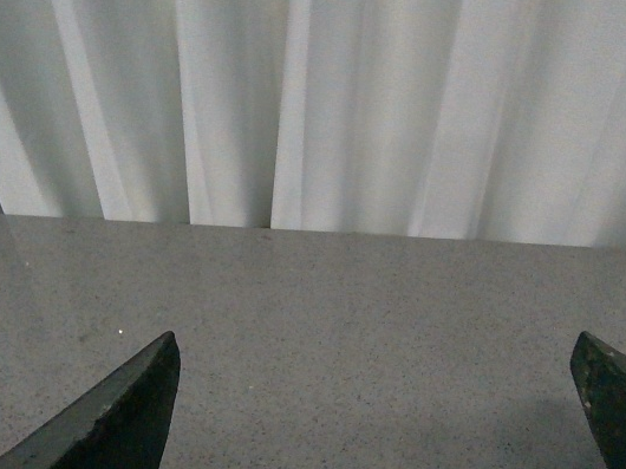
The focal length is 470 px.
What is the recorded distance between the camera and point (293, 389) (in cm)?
43.2

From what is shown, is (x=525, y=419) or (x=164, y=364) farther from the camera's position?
(x=525, y=419)

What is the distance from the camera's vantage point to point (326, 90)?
0.591 m

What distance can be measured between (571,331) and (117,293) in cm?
51.9

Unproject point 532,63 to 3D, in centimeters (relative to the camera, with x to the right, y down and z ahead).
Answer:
(26.0, -20.3, 55.5)

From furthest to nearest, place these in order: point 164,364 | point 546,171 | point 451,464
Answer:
point 546,171 → point 451,464 → point 164,364

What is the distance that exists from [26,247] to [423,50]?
585 mm

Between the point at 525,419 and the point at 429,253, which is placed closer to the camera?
the point at 525,419

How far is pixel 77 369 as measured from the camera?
1.489 ft

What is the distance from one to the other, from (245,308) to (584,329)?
0.378 m

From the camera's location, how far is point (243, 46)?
591 mm

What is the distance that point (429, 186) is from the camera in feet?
2.105

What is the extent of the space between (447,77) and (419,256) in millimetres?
230

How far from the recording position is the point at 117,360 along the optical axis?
46.3cm

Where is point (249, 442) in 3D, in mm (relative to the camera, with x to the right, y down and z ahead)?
(-52, 171, 382)

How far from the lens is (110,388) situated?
79 millimetres

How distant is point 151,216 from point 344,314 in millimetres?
362

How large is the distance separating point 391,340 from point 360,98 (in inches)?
12.15

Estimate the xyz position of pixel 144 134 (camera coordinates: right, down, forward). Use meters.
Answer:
(-0.233, -0.139, 0.664)

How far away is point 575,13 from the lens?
1.677 ft

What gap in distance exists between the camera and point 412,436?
0.387 m

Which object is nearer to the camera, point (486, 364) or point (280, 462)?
point (280, 462)

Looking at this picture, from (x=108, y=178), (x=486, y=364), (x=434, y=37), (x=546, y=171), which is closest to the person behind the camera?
(x=486, y=364)
